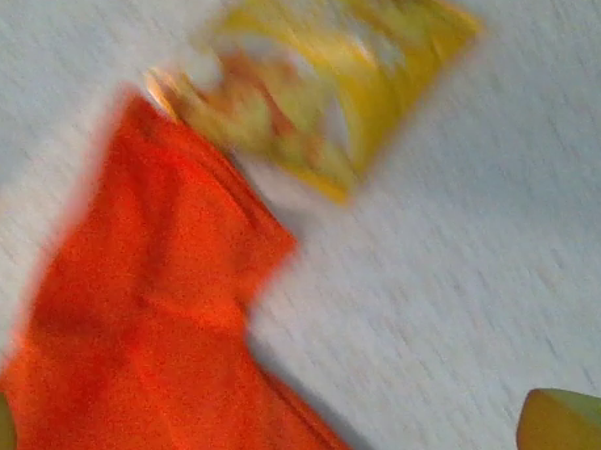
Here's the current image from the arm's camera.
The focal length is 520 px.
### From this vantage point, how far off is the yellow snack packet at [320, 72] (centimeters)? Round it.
roughly 27 cm

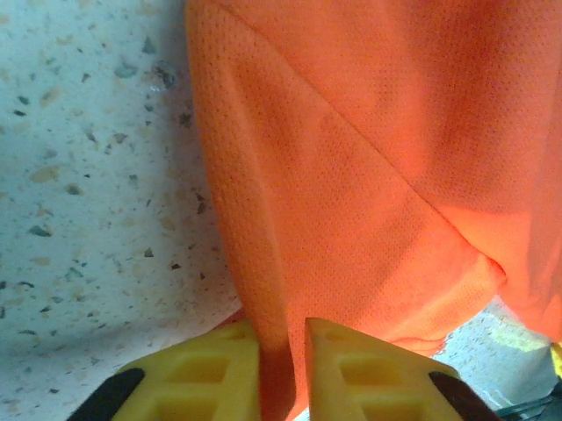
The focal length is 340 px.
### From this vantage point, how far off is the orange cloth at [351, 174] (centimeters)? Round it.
roughly 10 cm

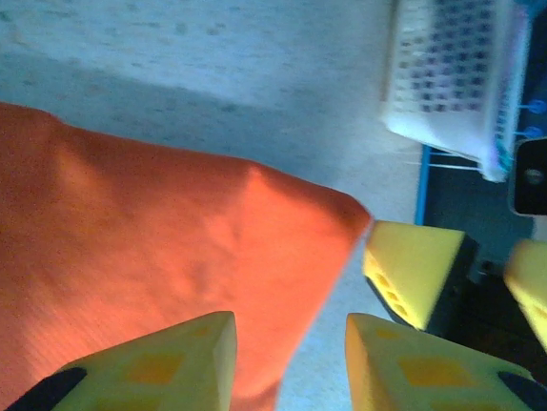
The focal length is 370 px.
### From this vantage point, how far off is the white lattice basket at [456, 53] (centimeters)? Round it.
roughly 30 cm

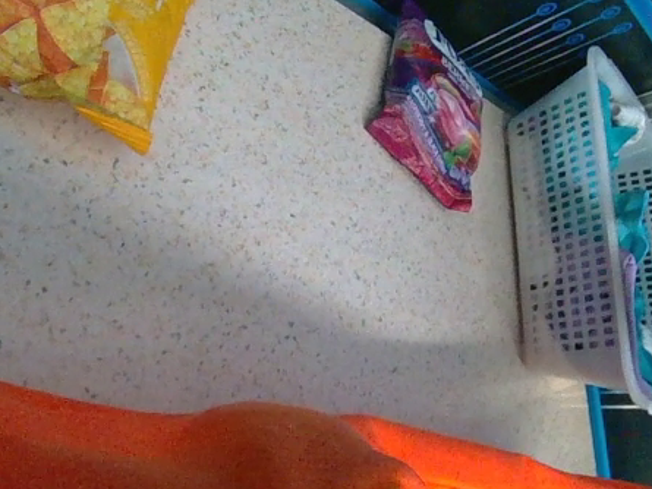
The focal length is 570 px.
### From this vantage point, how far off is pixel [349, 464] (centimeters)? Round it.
roughly 8 cm

